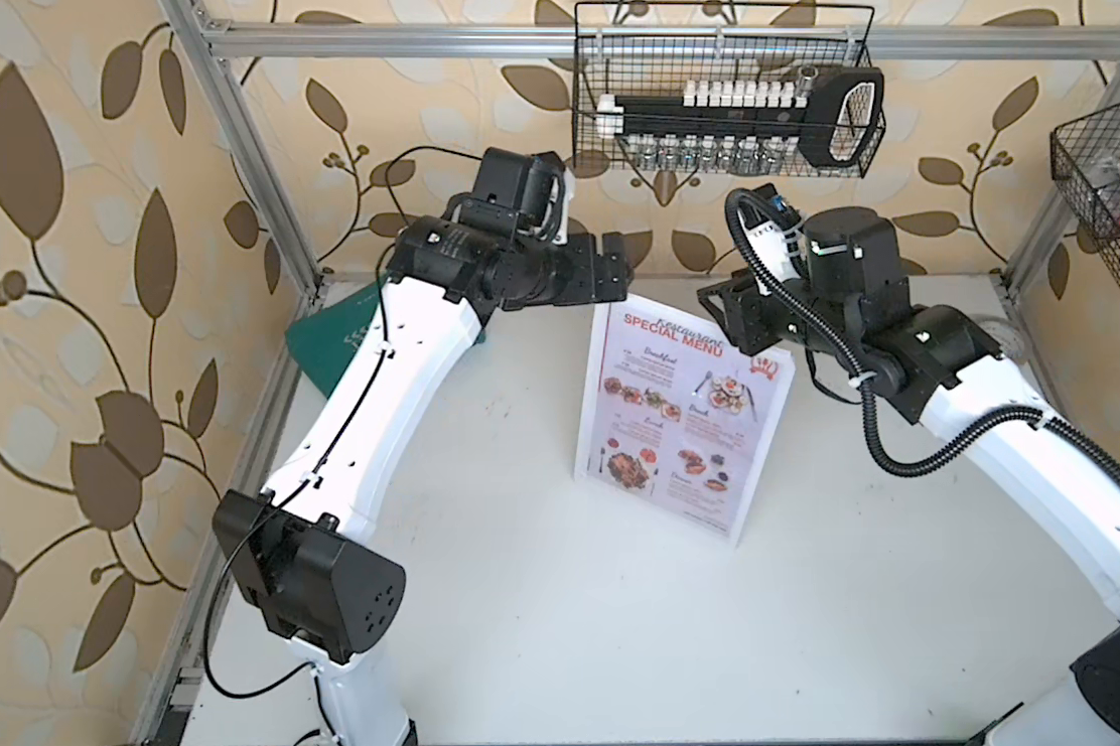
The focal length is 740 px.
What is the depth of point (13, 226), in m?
0.674
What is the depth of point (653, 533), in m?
0.939
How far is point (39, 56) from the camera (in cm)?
70.6
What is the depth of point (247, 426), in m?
1.109
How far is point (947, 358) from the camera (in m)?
0.534
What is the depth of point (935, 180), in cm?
111.6
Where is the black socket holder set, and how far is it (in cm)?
(829, 117), 85.8 cm
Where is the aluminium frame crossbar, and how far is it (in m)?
(211, 39), 0.930 m
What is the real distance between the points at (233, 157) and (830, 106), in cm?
81.5
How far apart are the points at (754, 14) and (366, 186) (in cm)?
61.7
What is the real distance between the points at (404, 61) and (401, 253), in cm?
54.5
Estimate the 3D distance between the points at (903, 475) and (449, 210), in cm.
40.0
